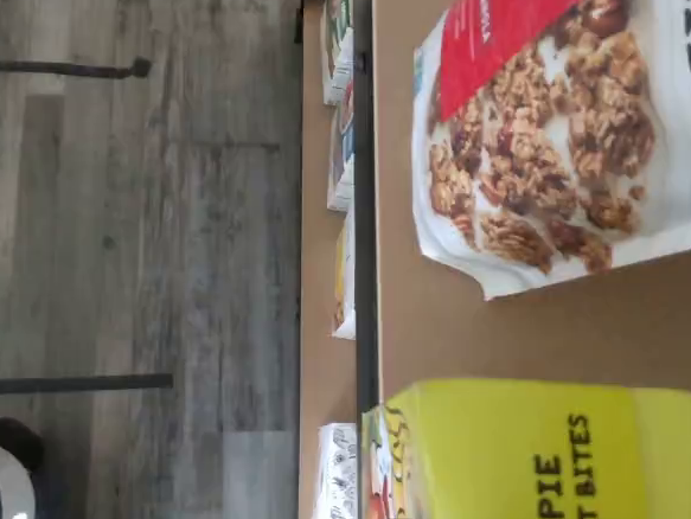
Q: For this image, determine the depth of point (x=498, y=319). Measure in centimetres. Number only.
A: 30.1
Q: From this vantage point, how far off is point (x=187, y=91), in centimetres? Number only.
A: 108.8
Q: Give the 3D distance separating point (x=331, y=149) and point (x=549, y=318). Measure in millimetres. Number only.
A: 716
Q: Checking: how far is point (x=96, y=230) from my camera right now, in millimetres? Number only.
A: 1020
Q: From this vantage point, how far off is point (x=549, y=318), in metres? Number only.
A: 0.303
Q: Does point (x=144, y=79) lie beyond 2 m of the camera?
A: Nope
